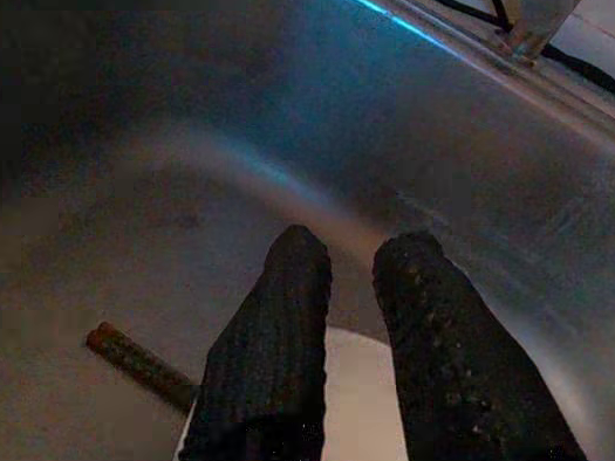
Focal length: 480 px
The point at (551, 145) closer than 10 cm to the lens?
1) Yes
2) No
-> 2
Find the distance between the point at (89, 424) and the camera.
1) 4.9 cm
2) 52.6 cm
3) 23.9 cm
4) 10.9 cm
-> 3
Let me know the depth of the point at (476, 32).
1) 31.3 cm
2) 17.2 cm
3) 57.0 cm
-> 1
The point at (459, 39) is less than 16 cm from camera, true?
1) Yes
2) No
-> 2
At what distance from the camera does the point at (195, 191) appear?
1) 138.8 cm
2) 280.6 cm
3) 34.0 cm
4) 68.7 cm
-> 3
